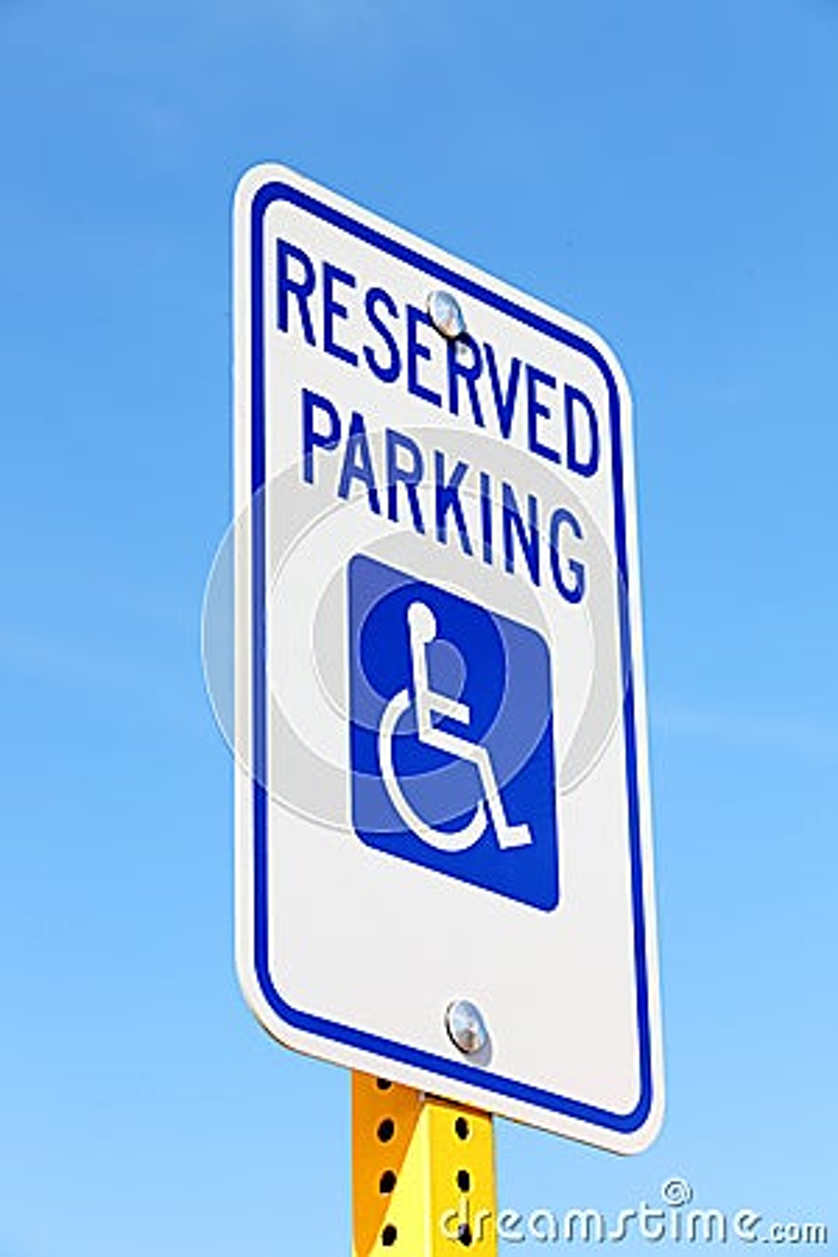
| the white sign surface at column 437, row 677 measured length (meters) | 0.47 |
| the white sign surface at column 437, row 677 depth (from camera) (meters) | 1.96 |
